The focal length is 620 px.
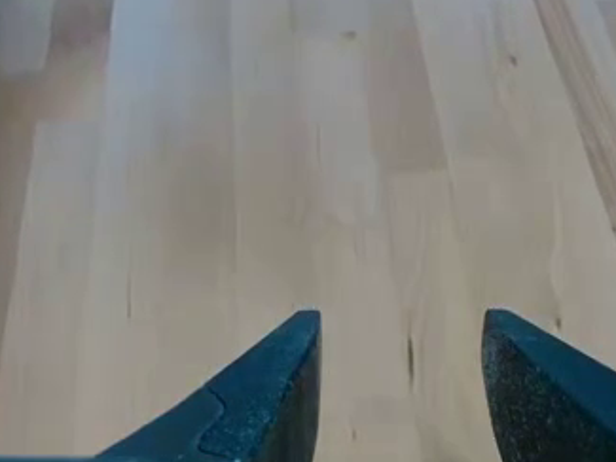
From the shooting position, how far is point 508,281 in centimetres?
36.5

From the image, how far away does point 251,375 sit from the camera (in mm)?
78

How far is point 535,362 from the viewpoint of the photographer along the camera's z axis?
81 millimetres

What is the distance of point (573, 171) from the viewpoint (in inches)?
15.61

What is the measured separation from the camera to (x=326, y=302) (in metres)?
0.368

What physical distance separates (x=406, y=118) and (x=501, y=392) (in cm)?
34.9

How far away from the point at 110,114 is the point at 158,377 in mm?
197

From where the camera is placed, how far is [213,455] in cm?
5.9

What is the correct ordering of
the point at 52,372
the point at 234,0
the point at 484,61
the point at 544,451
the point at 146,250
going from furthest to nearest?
the point at 234,0
the point at 484,61
the point at 146,250
the point at 52,372
the point at 544,451

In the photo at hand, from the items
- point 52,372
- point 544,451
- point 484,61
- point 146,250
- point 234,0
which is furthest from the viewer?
point 234,0

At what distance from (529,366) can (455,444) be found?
0.874 ft

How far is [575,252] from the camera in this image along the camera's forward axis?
370 millimetres

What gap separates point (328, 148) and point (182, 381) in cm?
17.8

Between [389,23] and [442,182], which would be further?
[389,23]

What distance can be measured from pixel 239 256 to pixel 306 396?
30.3 cm

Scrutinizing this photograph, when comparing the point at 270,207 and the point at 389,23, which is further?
the point at 389,23

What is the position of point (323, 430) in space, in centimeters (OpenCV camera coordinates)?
(0.9, 10.9, 33.4)

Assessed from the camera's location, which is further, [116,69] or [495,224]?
[116,69]

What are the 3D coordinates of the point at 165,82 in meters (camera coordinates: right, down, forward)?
(-0.104, -0.109, 0.456)

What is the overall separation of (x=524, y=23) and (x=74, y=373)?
39.7cm

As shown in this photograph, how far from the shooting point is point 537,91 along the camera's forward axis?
0.429 metres

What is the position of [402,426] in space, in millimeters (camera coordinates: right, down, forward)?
(52, 107, 332)

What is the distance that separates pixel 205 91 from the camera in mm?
449
